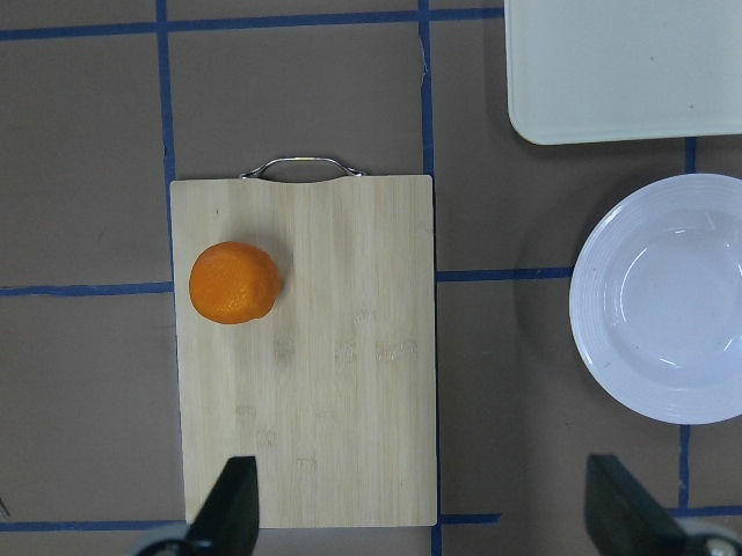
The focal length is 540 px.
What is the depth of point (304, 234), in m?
0.499
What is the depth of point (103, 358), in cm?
52.4
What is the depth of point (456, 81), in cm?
49.4
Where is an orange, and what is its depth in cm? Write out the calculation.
Location: (235, 280)
Edges: (189, 293), (277, 271)
Apparent size = √((277 − 189)² + (293 − 271)²) = 91 px
Physical size ≈ 7.6 cm
Distance from the camera = focal length × physical size ÷ apparent size = 540 × 7.6 ÷ 91 = 45.1 cm
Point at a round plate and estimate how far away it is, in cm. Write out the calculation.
Location: (655, 290)
Edges: (655, 182), (655, 418)
Apparent size = 418 − 182 = 236 px
Physical size ≈ 21.4 cm
Distance from the camera = focal length × physical size ÷ apparent size = 540 × 21.4 ÷ 236 = 49.0 cm
